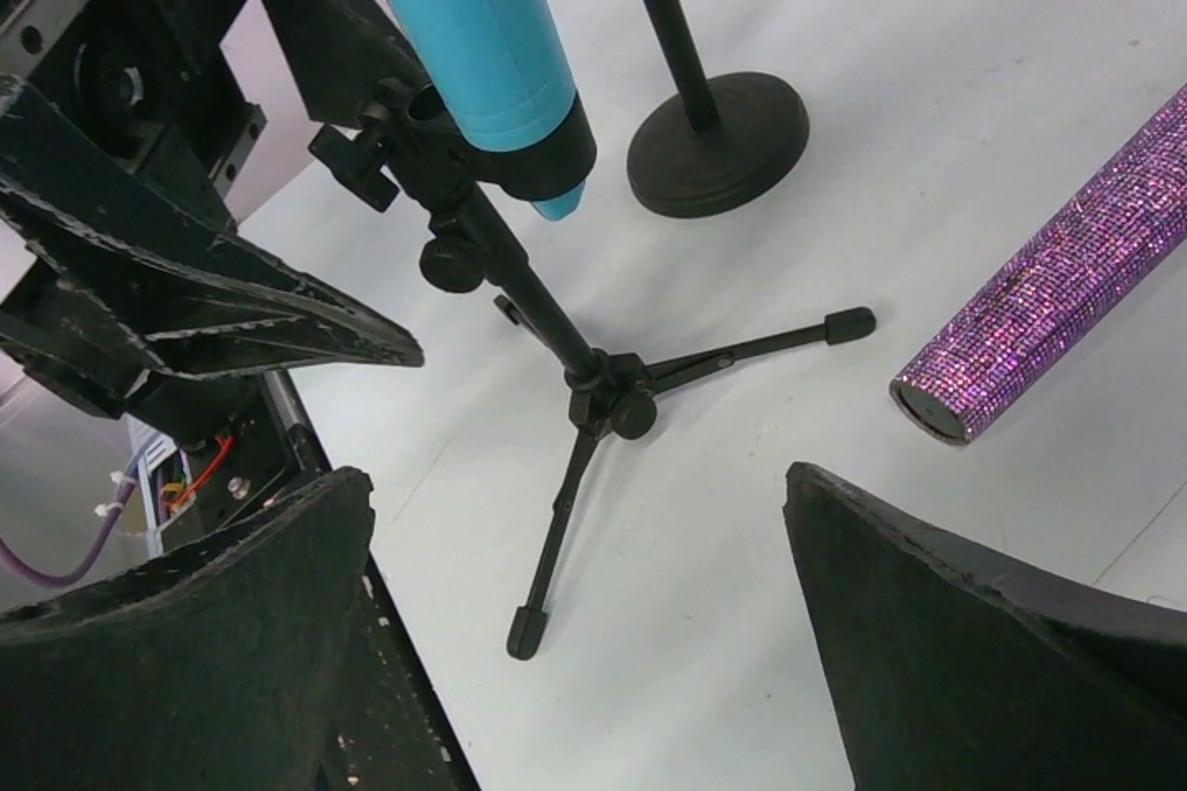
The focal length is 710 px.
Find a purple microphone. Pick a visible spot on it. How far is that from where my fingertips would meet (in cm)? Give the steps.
Where the fingertips would meet: at (577, 480), depth ≈ 14.9 cm
Purple microphone: at (1182, 165), depth ≈ 25.8 cm
Ahead = object depth − fingertip depth = 25.8 − 14.9 = 10.9 cm
Right of the fingertips ≈ 22.2 cm
Down from the fingertips ≈ -10.3 cm
Distance = √(ahead² + right² + down²) = √(10.9² + 22.2² + (-10.3)²) = 26.8 cm
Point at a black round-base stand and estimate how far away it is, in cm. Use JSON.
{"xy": [716, 149], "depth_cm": 40.8}
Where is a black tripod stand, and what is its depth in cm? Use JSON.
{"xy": [411, 140], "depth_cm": 21.1}
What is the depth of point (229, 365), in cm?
22.5
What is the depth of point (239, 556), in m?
0.093
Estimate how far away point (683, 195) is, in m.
0.407
